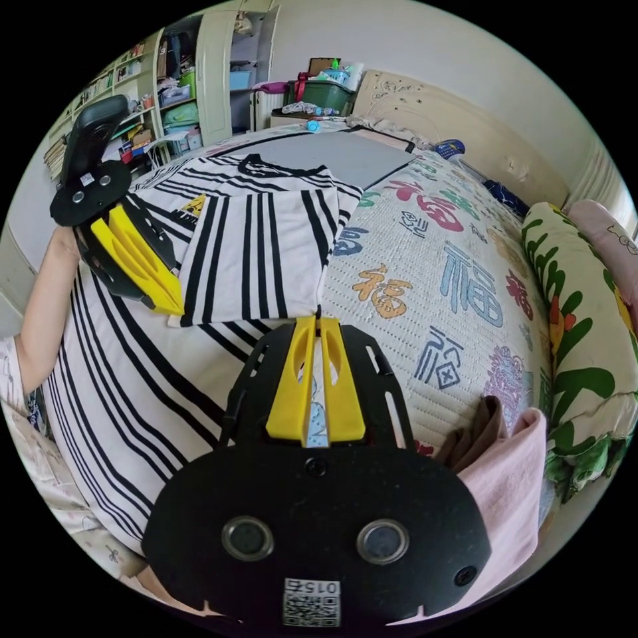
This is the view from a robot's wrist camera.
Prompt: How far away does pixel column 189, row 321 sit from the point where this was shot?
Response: 16.2 centimeters

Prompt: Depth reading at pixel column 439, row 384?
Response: 16.6 centimeters

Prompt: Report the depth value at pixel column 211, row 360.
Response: 15.3 centimeters

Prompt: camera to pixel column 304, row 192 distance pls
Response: 26.7 centimeters

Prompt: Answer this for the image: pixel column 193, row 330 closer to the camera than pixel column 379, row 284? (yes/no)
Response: Yes

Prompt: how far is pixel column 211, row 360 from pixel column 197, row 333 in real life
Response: 3.2 centimeters

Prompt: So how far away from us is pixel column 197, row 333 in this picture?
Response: 16.0 centimeters

